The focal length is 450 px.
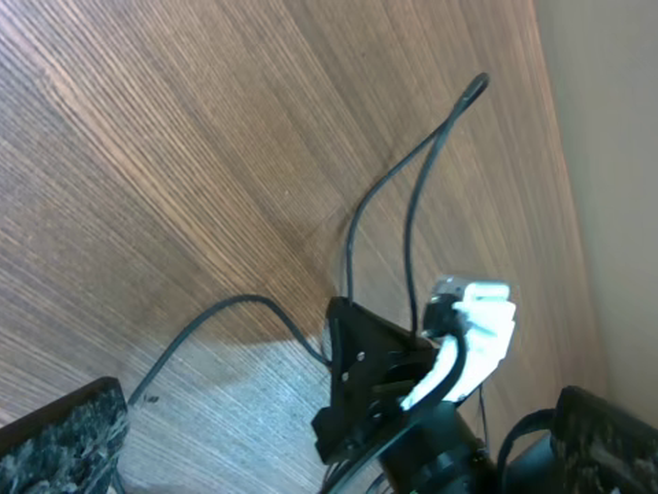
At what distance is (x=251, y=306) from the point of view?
0.972 feet

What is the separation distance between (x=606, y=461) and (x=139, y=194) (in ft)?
0.76

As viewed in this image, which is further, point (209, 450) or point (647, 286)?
point (647, 286)

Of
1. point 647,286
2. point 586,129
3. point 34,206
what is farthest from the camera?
point 647,286

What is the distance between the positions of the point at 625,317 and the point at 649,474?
0.72m

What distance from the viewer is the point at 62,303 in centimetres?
22.8

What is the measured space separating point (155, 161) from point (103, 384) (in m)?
0.17

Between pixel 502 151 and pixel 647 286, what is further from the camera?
pixel 647 286

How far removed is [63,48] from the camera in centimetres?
20.5

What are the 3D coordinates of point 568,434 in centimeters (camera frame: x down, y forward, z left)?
(3.8, 8.8, -4.9)

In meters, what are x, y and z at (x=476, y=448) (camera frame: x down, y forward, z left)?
(0.109, 0.236, -0.080)

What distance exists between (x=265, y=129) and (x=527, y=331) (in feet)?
1.44

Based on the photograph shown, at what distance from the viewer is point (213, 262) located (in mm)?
273

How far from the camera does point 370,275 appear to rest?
35.8 centimetres

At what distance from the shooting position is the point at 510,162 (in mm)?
444

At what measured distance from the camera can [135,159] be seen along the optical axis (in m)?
0.23

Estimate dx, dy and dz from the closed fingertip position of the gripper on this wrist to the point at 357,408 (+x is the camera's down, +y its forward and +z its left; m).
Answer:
(0.055, 0.151, -0.013)

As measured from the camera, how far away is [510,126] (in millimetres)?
431

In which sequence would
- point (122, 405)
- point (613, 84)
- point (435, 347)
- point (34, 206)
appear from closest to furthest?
1. point (122, 405)
2. point (34, 206)
3. point (435, 347)
4. point (613, 84)

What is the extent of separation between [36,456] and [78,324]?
18.6cm

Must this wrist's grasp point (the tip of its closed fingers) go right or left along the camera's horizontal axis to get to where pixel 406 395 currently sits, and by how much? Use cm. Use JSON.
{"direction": "right", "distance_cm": 4.0}

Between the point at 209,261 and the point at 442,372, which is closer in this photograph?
the point at 442,372

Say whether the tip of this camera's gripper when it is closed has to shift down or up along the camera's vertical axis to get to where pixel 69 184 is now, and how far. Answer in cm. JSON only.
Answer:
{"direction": "up", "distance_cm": 6.4}

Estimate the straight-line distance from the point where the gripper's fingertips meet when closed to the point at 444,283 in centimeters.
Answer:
15.9

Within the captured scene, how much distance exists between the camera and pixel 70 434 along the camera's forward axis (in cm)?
7.8

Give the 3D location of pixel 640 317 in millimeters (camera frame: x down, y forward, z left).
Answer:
(104, 633, -459)

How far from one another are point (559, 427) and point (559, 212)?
0.51 metres
